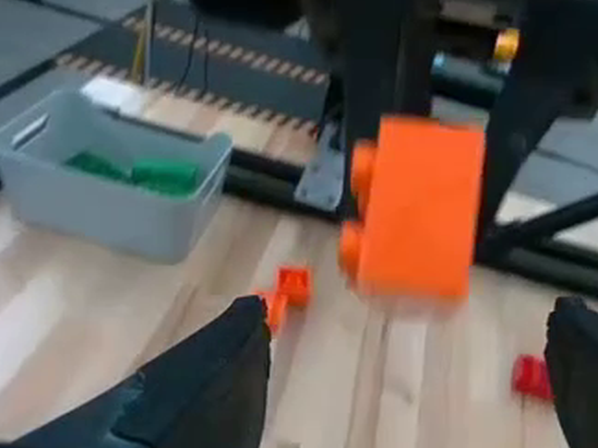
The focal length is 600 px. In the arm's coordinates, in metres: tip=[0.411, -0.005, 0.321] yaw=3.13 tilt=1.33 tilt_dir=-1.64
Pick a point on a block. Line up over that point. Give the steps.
Block: at (418, 205)
Going straight down, the gripper lands at: (411, 323)
Gap right in the picture ≈ -0.002 m
Gap up in the picture ≈ 0.015 m
Picture right, in the arm's axes = (cos(yaw), sin(yaw)) = (cos(3.13), sin(3.13)) = (-1.000, 0.012)
Picture up, in the arm's axes = (-sin(yaw), cos(yaw)) = (-0.012, -1.000)
Move = gap right × picture right + gap up × picture up = -0.002 × (-1.000, 0.012) + 0.015 × (-0.012, -1.000) = (0.002, -0.015) m
Goal = tip + move = (0.411, -0.005) + (0.002, -0.015) = (0.413, -0.020) m
Length of the move = √(0.002² + (-0.015)²) = 0.015 m
Lined up to begin with (within 0.02 m)? 0.015 < 0.02, so yes
